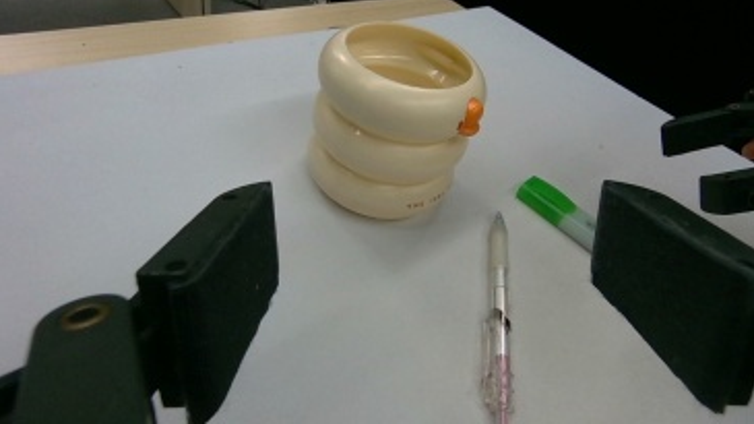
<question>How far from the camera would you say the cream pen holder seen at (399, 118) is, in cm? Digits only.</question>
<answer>23.7</answer>
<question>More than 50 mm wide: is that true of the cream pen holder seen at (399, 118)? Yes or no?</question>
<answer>Yes.</answer>
